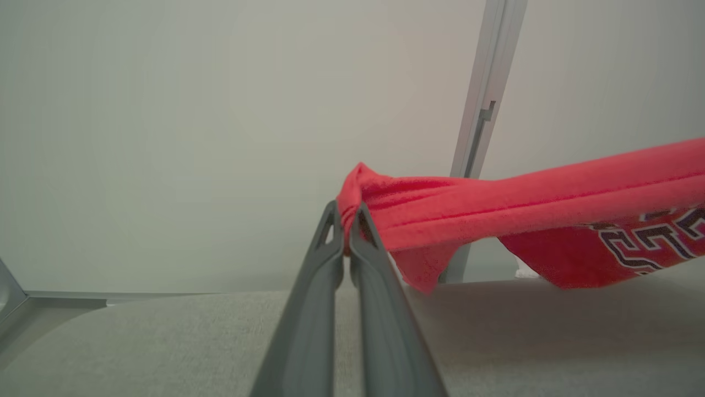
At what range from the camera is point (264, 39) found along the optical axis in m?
0.388

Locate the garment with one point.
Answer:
[523,204]

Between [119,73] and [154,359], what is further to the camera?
[119,73]

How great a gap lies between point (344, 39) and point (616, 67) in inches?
17.68

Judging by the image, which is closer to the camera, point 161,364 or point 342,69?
point 161,364

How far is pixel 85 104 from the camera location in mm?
411

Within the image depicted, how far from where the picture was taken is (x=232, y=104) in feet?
1.385

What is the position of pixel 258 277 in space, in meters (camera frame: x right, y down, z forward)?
(-0.202, 0.189, 0.577)

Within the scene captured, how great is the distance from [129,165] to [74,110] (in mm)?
113

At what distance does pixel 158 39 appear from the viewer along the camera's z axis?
380 millimetres

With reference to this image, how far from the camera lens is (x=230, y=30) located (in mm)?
380

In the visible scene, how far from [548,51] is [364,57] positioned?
0.294 m

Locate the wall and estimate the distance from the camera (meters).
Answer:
(166, 138), 0.441 meters

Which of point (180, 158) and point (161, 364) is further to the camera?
point (180, 158)

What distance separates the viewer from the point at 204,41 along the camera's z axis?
1.260 feet

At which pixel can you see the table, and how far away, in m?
(166, 342), 0.254 m

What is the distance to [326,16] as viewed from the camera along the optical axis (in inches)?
15.01

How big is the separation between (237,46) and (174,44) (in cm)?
9.1

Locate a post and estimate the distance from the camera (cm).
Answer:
(484, 111), 45.1 cm

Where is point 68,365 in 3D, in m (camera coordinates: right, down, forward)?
(-0.264, 0.164, 0.231)

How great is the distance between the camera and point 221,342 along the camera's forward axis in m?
0.253
